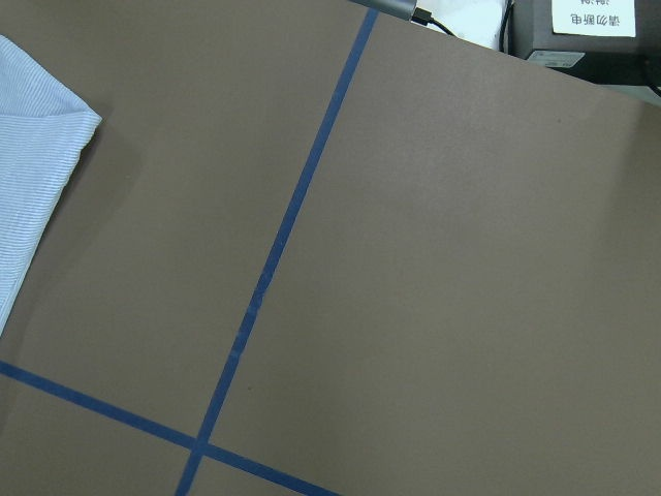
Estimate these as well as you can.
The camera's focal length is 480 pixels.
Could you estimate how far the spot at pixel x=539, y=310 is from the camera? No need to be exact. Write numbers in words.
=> thirty-nine centimetres
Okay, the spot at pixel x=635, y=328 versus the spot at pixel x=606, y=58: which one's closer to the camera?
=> the spot at pixel x=635, y=328
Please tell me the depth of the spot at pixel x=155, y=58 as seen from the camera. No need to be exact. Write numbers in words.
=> forty-two centimetres
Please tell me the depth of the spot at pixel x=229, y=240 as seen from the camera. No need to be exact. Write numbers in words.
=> forty centimetres
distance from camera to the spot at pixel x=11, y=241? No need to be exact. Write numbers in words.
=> thirty-eight centimetres
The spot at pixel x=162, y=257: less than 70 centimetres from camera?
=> yep
